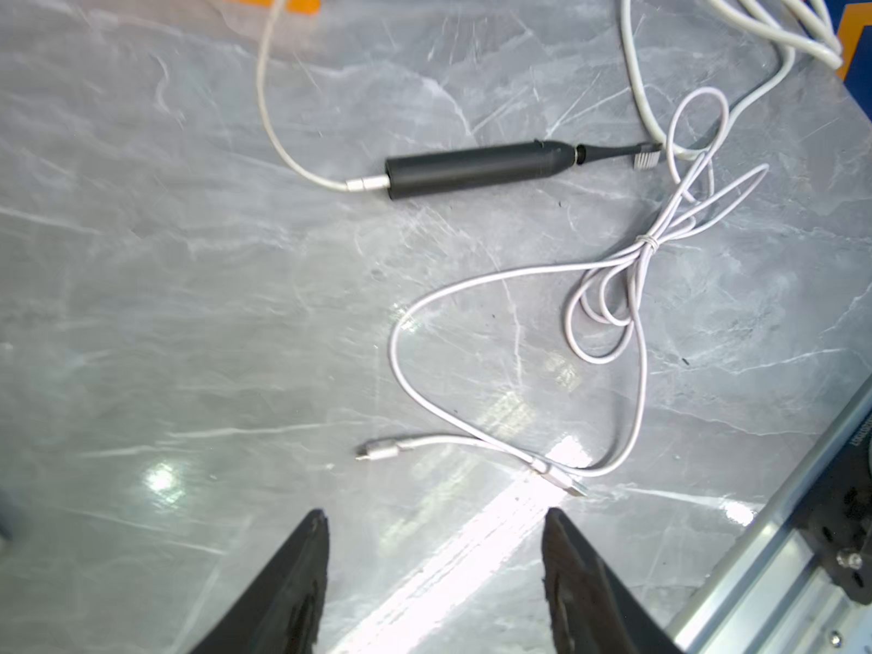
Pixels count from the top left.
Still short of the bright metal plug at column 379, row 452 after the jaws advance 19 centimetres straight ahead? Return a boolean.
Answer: false
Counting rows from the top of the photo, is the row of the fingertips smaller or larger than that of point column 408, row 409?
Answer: larger
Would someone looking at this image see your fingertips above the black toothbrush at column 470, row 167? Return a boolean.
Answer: false
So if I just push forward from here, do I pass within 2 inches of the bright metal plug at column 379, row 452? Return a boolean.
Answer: false
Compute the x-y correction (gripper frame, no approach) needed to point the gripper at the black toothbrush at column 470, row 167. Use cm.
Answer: right: 2.1 centimetres; up: 6.4 centimetres
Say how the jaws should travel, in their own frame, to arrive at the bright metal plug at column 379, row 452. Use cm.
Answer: left: 3.4 centimetres; down: 7.2 centimetres; forward: 9.6 centimetres
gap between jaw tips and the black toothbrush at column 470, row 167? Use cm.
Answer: 20.8 centimetres
